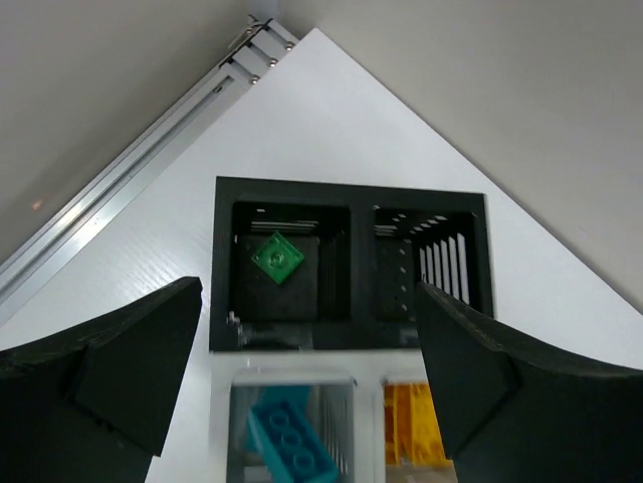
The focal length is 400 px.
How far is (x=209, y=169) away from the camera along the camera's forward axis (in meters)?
0.379

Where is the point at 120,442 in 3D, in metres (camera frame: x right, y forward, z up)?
(-0.048, 0.093, -0.047)

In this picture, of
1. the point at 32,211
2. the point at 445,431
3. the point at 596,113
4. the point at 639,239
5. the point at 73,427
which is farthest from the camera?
the point at 639,239

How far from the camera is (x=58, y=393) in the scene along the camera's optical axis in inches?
2.80

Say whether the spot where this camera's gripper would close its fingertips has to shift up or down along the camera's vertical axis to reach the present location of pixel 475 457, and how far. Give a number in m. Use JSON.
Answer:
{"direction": "down", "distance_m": 0.032}

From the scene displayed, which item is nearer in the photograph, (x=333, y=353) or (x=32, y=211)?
(x=333, y=353)

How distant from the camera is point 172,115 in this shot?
1.316 ft

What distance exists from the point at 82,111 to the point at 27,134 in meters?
0.047

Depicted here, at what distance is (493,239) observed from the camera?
16.89 inches

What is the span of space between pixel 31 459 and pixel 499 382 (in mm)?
87

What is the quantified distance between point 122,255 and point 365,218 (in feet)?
0.737

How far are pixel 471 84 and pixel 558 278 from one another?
23.5cm

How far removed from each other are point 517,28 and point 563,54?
39 millimetres

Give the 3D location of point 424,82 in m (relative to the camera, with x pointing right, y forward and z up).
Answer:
(0.105, 0.399, 0.165)

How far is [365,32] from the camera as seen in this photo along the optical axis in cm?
40.0

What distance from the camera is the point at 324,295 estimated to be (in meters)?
0.334

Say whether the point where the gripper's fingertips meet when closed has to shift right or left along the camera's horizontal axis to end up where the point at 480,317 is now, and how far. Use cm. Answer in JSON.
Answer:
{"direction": "right", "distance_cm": 4.9}

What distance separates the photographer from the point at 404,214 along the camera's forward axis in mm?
284

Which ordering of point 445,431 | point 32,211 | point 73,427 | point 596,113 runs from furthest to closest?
point 32,211, point 596,113, point 445,431, point 73,427

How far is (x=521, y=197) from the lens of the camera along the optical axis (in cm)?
43.7

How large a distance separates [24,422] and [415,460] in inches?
10.97

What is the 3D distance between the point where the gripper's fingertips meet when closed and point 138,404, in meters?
0.068

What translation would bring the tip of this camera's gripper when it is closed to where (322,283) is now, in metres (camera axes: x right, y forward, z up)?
(0.007, 0.194, -0.016)

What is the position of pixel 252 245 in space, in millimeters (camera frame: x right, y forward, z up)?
(-61, 348, 0)

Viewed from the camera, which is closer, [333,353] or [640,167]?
[333,353]

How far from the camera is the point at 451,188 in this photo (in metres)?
0.431

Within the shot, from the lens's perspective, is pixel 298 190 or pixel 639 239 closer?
pixel 298 190
